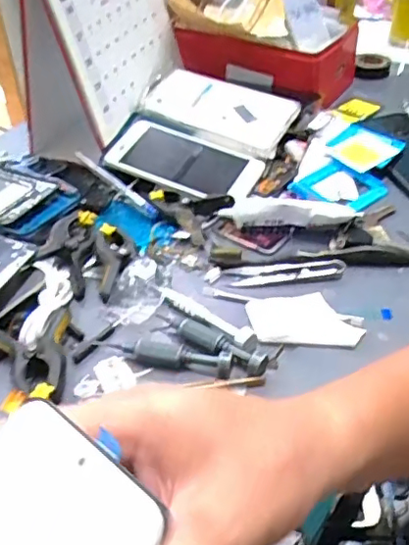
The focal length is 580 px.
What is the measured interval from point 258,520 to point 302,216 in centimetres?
36.6

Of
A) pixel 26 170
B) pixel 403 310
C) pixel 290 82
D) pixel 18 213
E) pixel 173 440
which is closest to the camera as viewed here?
pixel 173 440

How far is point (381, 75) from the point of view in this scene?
82.1 cm

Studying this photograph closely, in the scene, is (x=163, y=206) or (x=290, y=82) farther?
(x=290, y=82)

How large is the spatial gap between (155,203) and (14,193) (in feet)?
0.453

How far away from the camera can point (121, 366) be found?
434 millimetres

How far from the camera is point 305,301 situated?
477 millimetres

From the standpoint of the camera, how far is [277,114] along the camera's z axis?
64.2 centimetres

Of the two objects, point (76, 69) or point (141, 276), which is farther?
point (76, 69)

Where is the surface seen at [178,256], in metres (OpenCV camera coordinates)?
(-0.024, -0.014, 0.530)

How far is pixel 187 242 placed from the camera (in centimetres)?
54.2

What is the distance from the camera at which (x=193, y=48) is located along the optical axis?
2.499 feet

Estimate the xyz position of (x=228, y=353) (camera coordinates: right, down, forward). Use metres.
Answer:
(0.018, 0.060, 0.424)

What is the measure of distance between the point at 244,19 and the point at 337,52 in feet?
0.412

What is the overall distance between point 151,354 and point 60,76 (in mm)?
336

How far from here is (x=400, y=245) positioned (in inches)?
20.73

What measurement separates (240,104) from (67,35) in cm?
19.6

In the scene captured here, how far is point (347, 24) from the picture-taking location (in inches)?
31.83

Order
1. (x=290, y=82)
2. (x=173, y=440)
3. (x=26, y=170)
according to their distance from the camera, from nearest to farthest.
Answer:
(x=173, y=440), (x=26, y=170), (x=290, y=82)

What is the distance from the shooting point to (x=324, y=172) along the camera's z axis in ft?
1.977

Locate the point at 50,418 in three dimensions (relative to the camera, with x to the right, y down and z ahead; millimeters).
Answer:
(-47, 44, 176)

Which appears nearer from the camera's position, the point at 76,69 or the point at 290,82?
the point at 76,69

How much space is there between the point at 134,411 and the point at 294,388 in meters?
0.230
